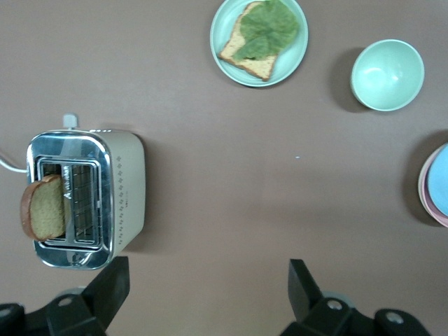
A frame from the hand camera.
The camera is 24 inches above the table.
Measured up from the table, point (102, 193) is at 7 inches.
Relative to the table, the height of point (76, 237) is 6 inches.
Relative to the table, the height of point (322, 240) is 0 inches.
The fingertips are 18 inches off the table.
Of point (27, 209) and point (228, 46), point (228, 46) is lower.
